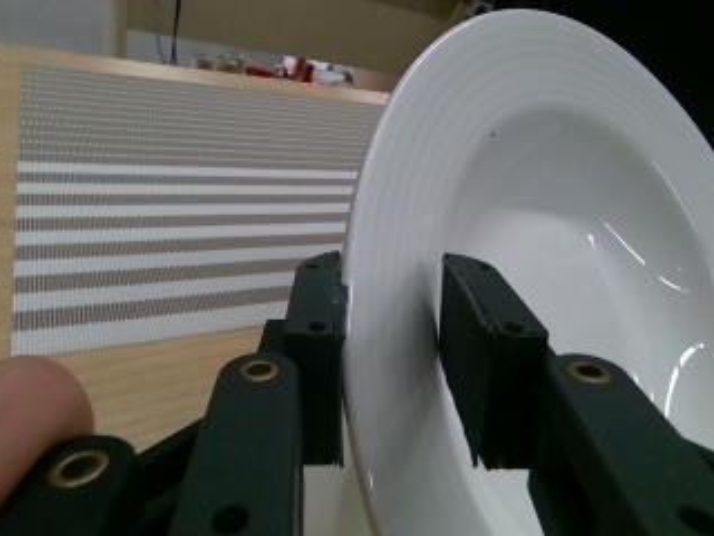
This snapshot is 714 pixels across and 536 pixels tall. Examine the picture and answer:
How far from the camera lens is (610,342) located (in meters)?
0.178

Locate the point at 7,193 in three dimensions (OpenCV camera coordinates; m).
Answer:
(-0.189, -0.041, 0.258)

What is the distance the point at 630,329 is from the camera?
0.607 ft

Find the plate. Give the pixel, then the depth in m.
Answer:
(567, 224), 0.181 m

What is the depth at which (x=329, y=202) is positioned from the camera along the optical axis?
1.171ft

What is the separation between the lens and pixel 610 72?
6.86 inches

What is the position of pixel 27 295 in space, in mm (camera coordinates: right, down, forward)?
(-147, 12, 212)

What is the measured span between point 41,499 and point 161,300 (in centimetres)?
19.3

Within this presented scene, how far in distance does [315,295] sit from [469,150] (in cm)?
6.7

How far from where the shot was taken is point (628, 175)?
18.4cm

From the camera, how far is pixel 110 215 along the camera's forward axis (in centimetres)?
27.0

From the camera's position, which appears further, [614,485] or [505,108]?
[505,108]

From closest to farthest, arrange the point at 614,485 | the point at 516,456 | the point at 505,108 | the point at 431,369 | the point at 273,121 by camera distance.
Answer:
the point at 614,485 < the point at 516,456 < the point at 431,369 < the point at 505,108 < the point at 273,121

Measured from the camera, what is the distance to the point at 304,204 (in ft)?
1.123

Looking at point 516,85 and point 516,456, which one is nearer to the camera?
point 516,456

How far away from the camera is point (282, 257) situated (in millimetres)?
289

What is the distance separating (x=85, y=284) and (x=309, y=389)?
19.2cm

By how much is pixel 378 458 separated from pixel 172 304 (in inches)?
6.99
